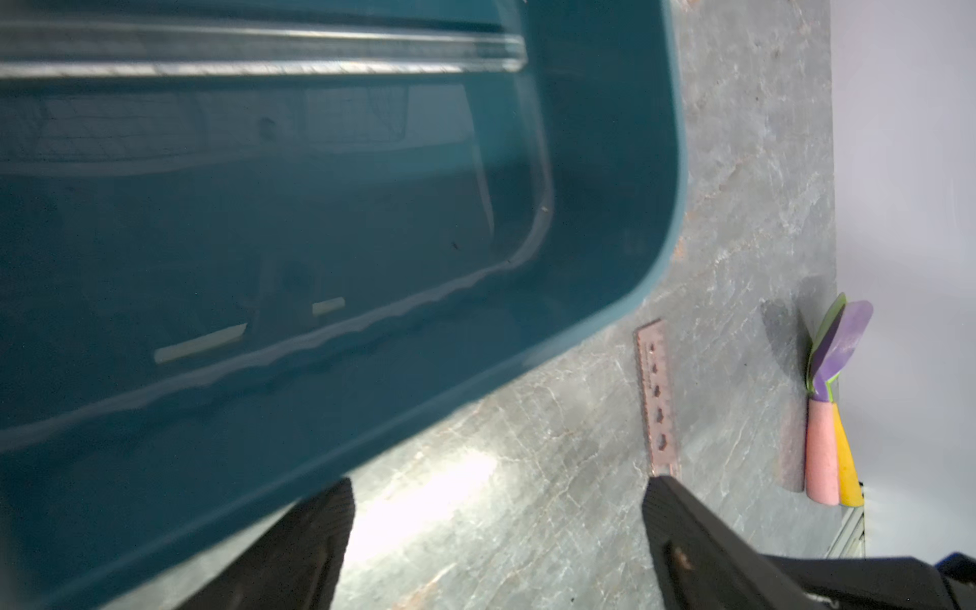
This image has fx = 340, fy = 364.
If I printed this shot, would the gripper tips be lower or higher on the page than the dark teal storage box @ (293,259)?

lower

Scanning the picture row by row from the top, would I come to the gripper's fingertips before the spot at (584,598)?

yes

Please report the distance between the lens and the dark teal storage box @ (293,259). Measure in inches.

around 4.6 inches

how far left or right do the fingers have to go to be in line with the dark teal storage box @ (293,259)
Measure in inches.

2.7 inches to the left

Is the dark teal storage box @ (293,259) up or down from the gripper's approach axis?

up

